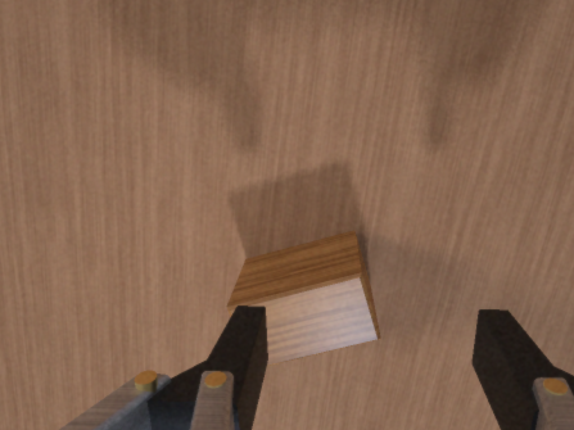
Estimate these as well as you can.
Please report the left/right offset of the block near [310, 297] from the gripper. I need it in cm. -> I'd say 1.9 cm left.
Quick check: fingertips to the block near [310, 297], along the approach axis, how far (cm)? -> Something like 2.5 cm.
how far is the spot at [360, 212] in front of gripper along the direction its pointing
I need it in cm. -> The spot at [360, 212]: 6.8 cm.
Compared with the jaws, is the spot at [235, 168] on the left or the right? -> Left, I think.
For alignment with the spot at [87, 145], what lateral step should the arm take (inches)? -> I'd say 4.4 in left.
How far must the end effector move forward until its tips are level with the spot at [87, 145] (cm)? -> Estimated 6.5 cm.
